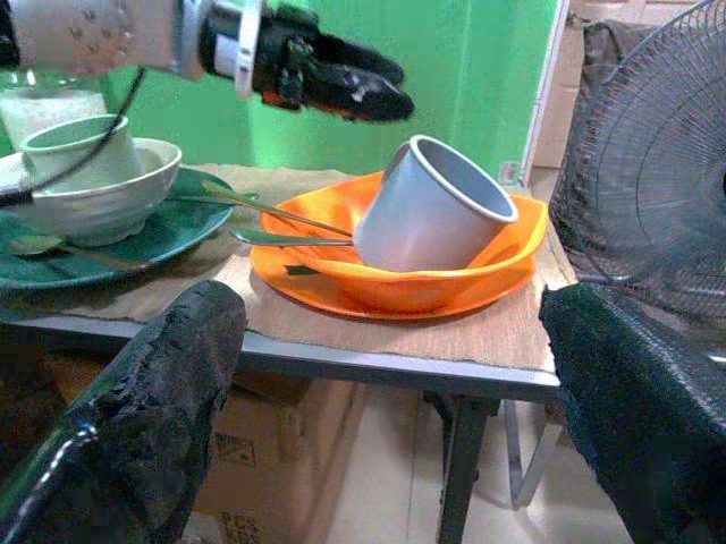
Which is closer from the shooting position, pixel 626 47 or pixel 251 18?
pixel 251 18

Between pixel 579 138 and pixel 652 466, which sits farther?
pixel 579 138

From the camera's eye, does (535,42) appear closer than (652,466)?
No

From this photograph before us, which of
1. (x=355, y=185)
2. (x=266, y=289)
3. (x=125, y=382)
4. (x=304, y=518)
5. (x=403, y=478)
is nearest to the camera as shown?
(x=125, y=382)

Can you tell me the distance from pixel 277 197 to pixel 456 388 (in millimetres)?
324

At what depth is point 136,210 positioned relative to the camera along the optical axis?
0.390 meters

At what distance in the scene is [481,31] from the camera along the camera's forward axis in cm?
49.7

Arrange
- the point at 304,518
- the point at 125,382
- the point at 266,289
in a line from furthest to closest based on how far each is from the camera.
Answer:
the point at 304,518 → the point at 266,289 → the point at 125,382

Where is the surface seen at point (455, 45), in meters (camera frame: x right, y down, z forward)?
(0.102, -0.245, 0.509)

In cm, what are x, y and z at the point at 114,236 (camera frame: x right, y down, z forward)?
(-21.7, -2.7, 39.9)

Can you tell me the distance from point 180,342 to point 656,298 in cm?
88.5

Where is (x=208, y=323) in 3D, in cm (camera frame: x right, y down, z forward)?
(-2.7, 1.0, 7.9)

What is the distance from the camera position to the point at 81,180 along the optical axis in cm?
38.1

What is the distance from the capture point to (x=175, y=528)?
7.1 centimetres

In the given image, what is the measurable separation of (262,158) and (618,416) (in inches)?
23.07

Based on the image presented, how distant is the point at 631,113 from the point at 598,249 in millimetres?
230

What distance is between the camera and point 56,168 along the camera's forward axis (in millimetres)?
375

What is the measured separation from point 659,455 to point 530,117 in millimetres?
523

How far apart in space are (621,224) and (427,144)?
49.1 centimetres

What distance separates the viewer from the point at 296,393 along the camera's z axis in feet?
1.800

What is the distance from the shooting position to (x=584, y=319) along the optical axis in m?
0.083

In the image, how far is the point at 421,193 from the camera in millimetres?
284

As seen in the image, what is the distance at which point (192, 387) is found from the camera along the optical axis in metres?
0.073
